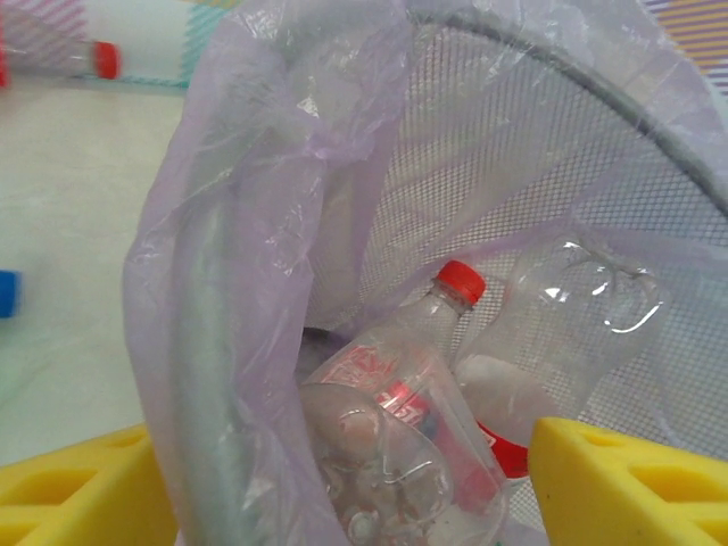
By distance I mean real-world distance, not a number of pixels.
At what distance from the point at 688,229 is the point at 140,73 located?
0.49 metres

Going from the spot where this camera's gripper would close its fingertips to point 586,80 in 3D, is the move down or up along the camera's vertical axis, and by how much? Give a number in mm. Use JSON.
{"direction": "up", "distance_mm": 117}

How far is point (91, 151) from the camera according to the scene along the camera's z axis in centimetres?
37.8

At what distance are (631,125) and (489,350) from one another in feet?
0.46

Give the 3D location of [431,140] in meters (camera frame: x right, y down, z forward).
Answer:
(0.035, -0.063, 0.208)

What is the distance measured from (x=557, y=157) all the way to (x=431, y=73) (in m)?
0.08

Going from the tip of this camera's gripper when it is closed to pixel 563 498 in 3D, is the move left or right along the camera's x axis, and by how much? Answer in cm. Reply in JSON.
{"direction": "right", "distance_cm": 3.7}

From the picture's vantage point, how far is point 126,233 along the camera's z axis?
35.8 centimetres

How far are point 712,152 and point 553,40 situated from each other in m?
0.09

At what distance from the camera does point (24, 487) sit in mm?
67

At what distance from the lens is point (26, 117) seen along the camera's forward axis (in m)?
0.37

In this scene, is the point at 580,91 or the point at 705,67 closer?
the point at 580,91

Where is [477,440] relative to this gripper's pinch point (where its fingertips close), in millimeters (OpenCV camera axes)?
(56, 44, 119)

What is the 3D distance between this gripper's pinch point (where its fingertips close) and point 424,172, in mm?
161

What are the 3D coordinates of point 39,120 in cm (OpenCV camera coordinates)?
(-26.7, -12.9, 37.0)

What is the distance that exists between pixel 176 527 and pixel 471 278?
8.39 inches

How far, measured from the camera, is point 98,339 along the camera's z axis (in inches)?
12.21

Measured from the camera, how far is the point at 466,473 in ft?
0.67

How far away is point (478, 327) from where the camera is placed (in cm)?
27.7

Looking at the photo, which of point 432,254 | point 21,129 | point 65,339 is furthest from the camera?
point 21,129

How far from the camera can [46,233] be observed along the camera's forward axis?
0.33m

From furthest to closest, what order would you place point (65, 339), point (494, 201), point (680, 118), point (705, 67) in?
point (705, 67) > point (65, 339) > point (494, 201) > point (680, 118)

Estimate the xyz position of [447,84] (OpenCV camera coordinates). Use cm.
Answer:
(3.8, -7.9, 18.6)

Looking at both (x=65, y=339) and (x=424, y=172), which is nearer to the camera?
(x=424, y=172)

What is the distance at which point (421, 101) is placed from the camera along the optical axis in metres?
0.19

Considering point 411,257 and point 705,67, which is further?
point 705,67

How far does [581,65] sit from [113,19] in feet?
1.33
